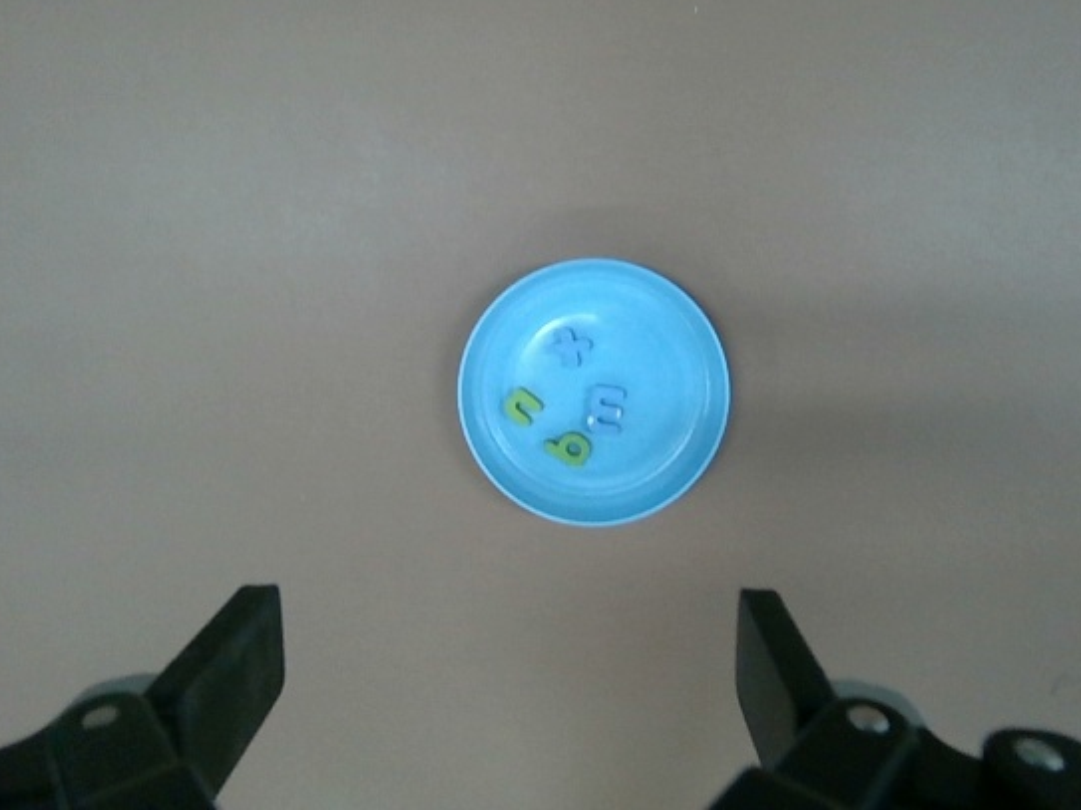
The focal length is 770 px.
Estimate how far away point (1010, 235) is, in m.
0.575
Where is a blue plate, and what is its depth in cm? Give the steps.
Pixel: (494, 432)
Edges: (456, 393), (729, 393)
Apparent size = 729 - 456 = 273 px
Real size ~ 20.1 cm
Distance = focal length * real size / apparent size = 770 * 20.1 / 273 = 56.7 cm
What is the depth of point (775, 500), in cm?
60.1
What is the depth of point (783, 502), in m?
0.601
